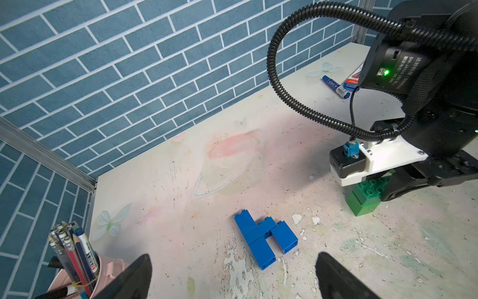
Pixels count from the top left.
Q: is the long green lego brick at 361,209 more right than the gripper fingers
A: Yes.
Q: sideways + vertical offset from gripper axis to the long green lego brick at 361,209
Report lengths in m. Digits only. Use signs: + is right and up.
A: 0.220, -0.113
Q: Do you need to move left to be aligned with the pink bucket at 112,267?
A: Yes.
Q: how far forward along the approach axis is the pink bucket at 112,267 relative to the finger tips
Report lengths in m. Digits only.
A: 0.110
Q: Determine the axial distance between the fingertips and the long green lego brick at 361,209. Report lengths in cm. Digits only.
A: 15.9
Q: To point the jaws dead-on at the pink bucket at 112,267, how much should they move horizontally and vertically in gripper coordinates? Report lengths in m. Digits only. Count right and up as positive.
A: -0.200, -0.184
